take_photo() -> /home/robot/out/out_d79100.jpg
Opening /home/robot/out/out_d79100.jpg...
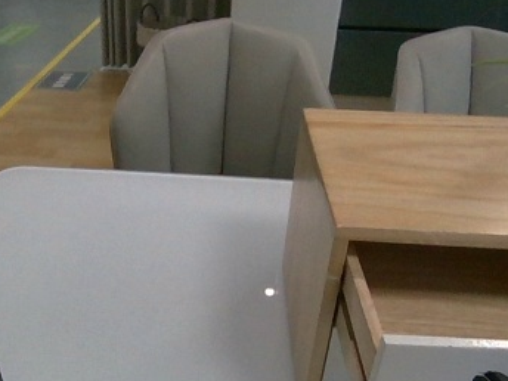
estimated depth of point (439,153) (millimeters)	561
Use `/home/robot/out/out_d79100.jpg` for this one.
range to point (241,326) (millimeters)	647
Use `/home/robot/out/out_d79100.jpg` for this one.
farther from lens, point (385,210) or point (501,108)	point (501,108)
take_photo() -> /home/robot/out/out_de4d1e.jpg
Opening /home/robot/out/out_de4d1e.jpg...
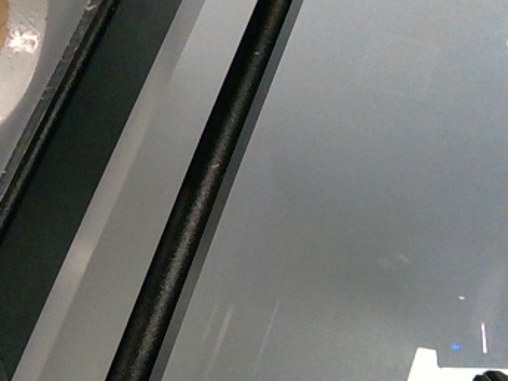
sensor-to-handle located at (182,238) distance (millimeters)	100
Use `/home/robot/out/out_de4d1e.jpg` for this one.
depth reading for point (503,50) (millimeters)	327
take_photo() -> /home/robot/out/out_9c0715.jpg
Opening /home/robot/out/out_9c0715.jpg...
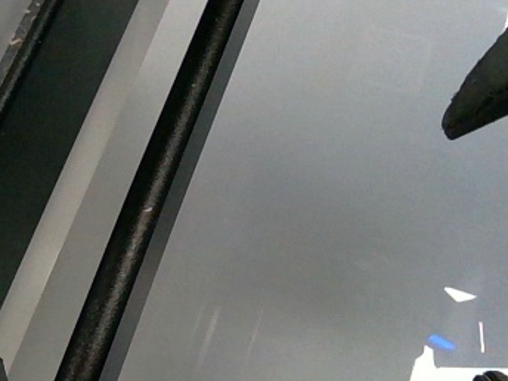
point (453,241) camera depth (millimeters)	273
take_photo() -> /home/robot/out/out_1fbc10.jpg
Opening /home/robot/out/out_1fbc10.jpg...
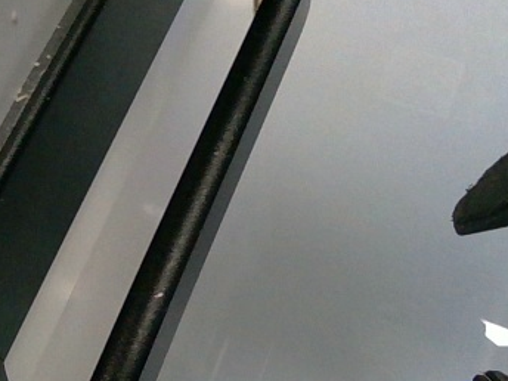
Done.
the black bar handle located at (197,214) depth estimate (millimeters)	91
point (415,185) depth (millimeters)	285
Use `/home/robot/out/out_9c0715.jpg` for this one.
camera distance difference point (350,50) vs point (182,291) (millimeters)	56
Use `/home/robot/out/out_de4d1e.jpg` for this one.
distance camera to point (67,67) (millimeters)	106
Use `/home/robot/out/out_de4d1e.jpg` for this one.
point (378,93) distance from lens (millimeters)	319
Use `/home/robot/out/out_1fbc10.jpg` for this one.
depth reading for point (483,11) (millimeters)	331
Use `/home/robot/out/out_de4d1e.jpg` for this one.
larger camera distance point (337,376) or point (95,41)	point (337,376)
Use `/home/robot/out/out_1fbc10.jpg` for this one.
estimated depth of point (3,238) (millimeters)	93
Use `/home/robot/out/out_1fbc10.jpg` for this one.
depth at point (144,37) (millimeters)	123
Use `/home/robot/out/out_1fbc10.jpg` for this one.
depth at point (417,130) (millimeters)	299
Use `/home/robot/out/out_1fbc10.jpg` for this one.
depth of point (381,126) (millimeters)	301
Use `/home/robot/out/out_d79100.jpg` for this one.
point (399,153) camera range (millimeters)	554
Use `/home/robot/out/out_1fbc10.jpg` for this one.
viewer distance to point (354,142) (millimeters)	297
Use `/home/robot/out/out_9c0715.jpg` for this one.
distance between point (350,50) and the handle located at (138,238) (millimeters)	251
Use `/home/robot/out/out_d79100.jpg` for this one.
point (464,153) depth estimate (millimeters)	569
